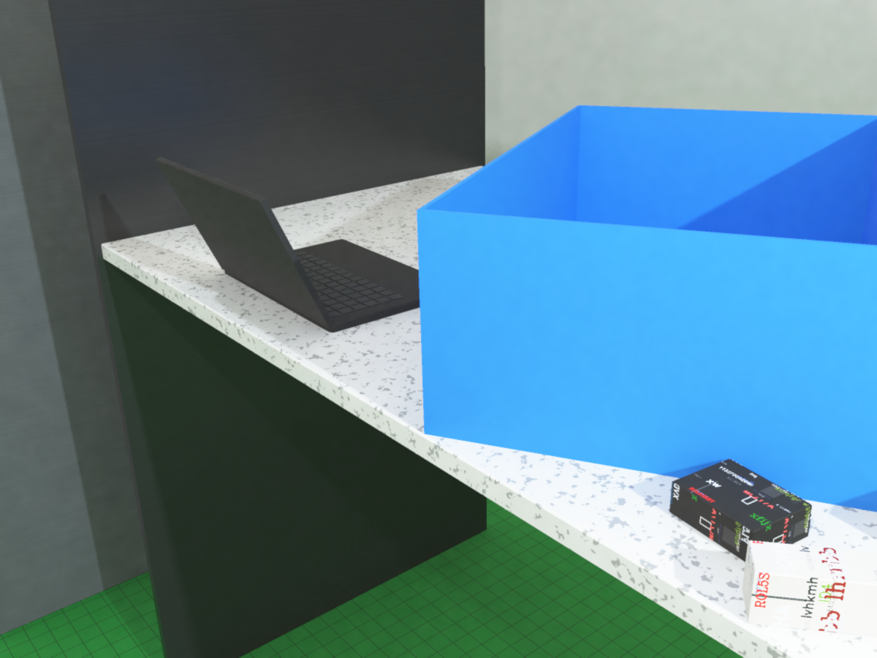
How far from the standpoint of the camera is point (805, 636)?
0.601 meters

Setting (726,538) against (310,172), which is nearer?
(726,538)

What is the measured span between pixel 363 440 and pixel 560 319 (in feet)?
4.107

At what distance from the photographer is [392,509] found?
6.841 ft

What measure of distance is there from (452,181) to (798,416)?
1.191 metres

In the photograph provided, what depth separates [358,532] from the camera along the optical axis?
6.682ft

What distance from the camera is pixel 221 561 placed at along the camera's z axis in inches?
71.54

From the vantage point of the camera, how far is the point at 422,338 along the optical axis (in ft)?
2.715

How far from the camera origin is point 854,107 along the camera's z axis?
3.084 metres

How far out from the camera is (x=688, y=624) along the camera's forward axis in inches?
77.96

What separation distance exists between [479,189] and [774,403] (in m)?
0.359

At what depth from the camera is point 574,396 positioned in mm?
792

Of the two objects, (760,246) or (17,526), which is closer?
(760,246)

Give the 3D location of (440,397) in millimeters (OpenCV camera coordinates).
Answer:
(2, 64, 844)

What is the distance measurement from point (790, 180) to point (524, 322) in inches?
24.70

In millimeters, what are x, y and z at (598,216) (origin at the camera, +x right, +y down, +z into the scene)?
(237, -166, 1341)

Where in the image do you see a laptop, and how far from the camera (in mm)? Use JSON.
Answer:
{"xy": [275, 265], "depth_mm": 1102}

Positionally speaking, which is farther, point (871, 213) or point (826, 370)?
point (871, 213)
